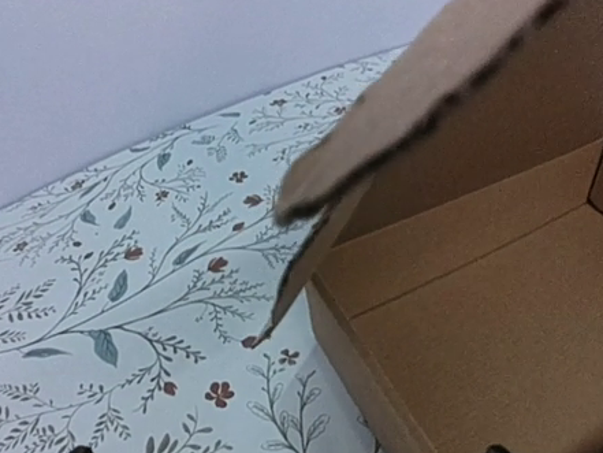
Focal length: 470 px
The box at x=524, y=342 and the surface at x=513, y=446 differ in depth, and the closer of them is the surface at x=513, y=446.
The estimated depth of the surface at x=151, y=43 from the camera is 440 millimetres.
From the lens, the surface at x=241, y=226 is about 360 millimetres away.
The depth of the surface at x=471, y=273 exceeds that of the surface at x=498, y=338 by 42 millimetres.
